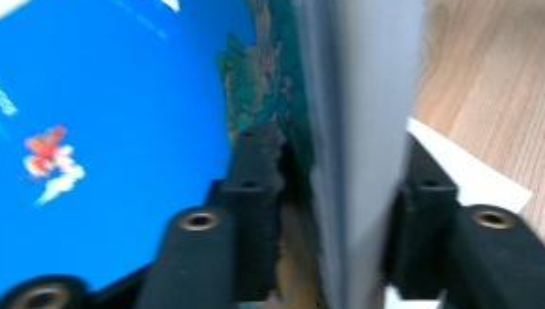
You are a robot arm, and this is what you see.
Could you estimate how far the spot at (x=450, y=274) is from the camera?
2.9 inches

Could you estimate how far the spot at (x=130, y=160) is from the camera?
7.4 inches

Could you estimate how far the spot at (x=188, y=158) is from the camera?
7.2 inches

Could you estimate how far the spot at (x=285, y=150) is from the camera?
4.0 inches

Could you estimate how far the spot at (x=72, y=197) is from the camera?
7.2 inches

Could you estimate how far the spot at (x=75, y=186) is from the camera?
7.3 inches

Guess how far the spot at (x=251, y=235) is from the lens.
3.2 inches

